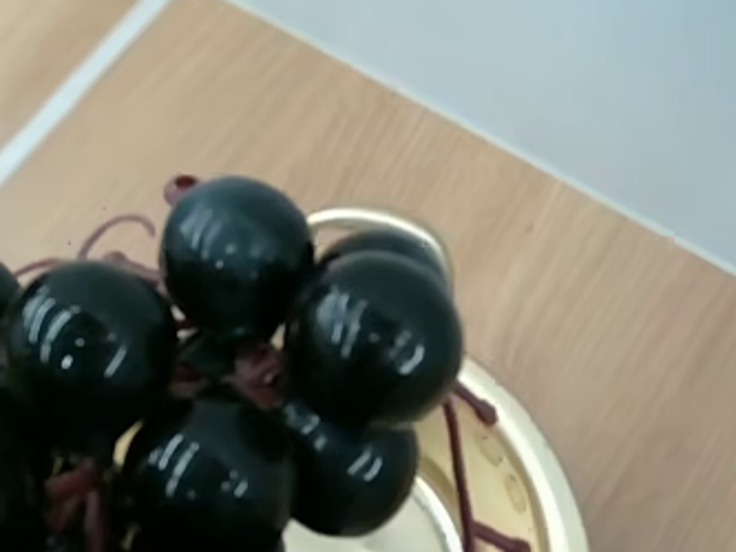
| the spot at 215,296 camera range | 11 centimeters. |
| the spot at 659,314 distance from lens | 35 centimeters. |
| estimated depth of the spot at 162,104 | 39 centimeters. |
| the spot at 365,378 camera distance | 10 centimeters. |
| the spot at 509,47 depth | 33 centimeters. |
| more distant: the spot at 668,91 or the spot at 562,279 | The spot at 562,279. |
